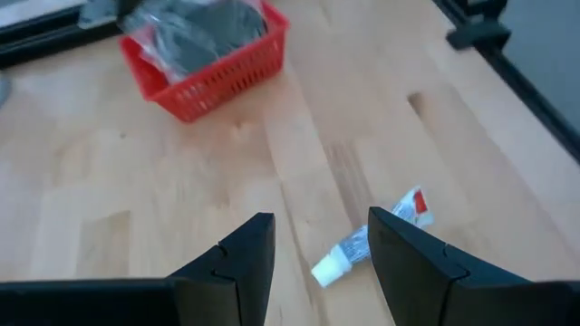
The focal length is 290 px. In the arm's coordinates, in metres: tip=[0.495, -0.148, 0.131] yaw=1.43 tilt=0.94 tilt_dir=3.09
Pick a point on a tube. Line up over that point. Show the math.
Tube: at (349, 253)
Spot straight below the gripper: (328, 283)
Offset right in the picture ≈ 0.016 m
Offset up in the picture ≈ 0.016 m
Picture right, in the arm's axes = (cos(yaw), sin(yaw)) = (cos(1.43), sin(1.43)) = (0.140, 0.990)
Picture up, in the arm's axes = (-sin(yaw), cos(yaw)) = (-0.990, 0.140)
Move = offset right * picture right + offset up * picture up = 0.016 * (0.140, 0.990) + 0.016 * (-0.990, 0.140) = (-0.014, 0.018) m
Target = tip + move = (0.495, -0.148) + (-0.014, 0.018) = (0.481, -0.130) m
Distance to move = sqrt((-0.014)^2 + 0.018^2) = 0.023 m
Lined up already (within 0.02 m)? 0.023 >= 0.02, so no
